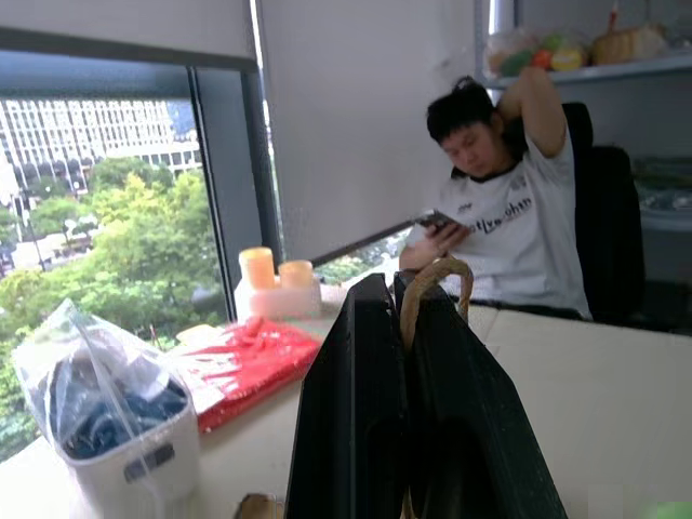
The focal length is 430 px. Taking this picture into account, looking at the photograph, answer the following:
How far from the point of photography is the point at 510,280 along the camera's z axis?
99.9cm

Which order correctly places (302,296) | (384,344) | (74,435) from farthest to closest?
1. (302,296)
2. (74,435)
3. (384,344)

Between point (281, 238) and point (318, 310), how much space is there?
0.363 metres

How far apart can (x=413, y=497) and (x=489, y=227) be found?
100.5 cm

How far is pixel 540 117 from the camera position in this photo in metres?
0.902

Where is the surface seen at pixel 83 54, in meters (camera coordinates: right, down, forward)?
(-0.422, -0.331, 0.678)

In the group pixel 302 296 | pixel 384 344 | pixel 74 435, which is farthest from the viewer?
pixel 302 296

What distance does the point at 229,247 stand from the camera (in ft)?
3.312

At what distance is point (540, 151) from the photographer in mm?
922

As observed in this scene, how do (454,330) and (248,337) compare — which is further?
(248,337)

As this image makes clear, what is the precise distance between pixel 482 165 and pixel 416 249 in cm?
26.1

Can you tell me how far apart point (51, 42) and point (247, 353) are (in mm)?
568

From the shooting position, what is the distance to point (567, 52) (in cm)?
112.4

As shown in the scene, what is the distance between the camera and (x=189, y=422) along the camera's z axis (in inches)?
14.56

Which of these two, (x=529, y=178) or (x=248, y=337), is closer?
(x=248, y=337)

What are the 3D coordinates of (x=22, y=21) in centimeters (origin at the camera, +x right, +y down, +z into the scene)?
(-47.4, -35.0, 61.8)

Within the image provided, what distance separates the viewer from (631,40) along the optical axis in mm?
1049

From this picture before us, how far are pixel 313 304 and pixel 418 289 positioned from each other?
2.263 ft

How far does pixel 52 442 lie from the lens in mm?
337

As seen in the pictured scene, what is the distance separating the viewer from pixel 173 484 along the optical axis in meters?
0.368

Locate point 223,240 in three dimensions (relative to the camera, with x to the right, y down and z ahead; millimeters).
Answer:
(-286, -45, 997)

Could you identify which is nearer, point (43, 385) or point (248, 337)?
point (43, 385)

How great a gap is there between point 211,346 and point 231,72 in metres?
0.649
